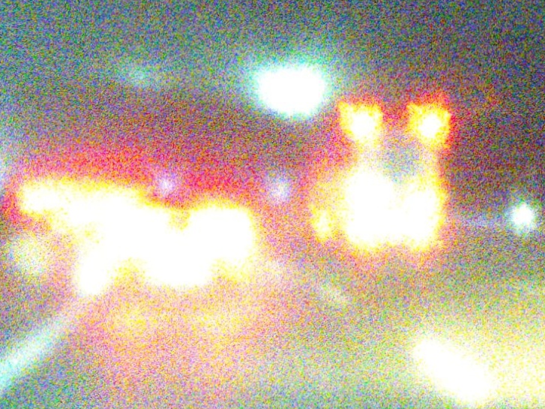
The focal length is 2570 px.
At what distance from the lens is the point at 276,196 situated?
3554cm

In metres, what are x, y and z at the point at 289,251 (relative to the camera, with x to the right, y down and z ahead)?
(0.24, 0.65, 35.68)

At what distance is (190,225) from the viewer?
35.6 metres

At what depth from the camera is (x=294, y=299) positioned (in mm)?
35678

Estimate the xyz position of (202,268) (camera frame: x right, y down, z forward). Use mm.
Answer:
(-976, 872, 35480)

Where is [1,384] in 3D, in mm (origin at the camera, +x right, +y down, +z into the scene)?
(-2153, 1419, 20448)

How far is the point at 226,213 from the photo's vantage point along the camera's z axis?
1403 inches

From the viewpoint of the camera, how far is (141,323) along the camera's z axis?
35.5m

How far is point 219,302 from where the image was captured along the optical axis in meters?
35.5

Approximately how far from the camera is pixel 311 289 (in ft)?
117

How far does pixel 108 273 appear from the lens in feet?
117

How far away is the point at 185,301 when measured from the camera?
117ft
